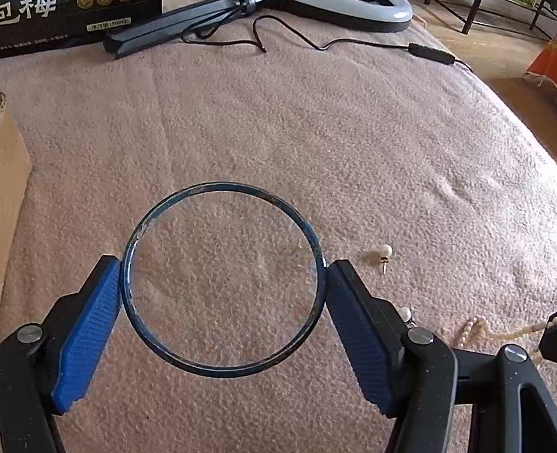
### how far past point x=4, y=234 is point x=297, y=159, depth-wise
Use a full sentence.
Measured from the camera, point x=297, y=159 sits behind point x=4, y=234 by 9.5 centimeters.

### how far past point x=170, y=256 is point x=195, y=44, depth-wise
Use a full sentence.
Measured from the camera, point x=195, y=44 sits behind point x=170, y=256 by 12.3 centimeters.

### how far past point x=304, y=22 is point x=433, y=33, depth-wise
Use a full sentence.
Measured from the camera, point x=433, y=33 sits behind point x=304, y=22 by 89.9 centimeters.

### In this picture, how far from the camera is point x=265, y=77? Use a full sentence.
From the lens, point x=265, y=77 is about 29.8 centimeters away.

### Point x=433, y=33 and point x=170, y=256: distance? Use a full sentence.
The distance of point x=433, y=33 from point x=170, y=256 is about 155.8 centimeters.

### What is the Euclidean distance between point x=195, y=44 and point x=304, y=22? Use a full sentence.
The estimated distance from point x=304, y=22 to point x=195, y=44 is 15.0 centimeters.

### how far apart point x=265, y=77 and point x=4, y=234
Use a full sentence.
As the crow flies, point x=265, y=77 to point x=4, y=234 is 24.5 centimeters.

